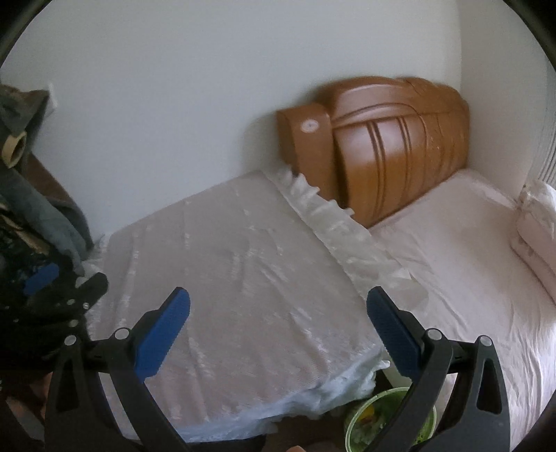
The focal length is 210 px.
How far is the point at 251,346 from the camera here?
29.5 centimetres

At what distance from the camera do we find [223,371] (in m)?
0.268

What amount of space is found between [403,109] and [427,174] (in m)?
0.377

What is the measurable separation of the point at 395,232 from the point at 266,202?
581 millimetres

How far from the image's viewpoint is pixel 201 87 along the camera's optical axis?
46.4 cm

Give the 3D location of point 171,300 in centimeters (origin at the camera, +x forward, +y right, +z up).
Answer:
(9.8, -5.5, -3.7)

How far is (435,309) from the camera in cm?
54.2

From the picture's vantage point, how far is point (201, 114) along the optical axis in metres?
0.509

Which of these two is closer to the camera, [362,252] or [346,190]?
[362,252]

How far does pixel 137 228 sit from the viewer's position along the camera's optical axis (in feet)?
1.823

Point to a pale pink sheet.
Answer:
(469, 261)

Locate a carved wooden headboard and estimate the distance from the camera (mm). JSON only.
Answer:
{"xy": [382, 146], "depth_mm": 655}

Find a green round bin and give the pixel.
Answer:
(389,420)

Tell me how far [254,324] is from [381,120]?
2.445ft

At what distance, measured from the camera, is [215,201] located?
59.0cm

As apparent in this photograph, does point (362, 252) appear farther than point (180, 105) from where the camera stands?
No

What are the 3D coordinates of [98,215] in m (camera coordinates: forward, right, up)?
(0.512, -0.575, 0.045)

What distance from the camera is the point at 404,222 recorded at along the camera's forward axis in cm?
83.0

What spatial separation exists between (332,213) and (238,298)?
267 millimetres

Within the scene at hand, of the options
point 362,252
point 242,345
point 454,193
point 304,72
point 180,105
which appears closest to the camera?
point 242,345
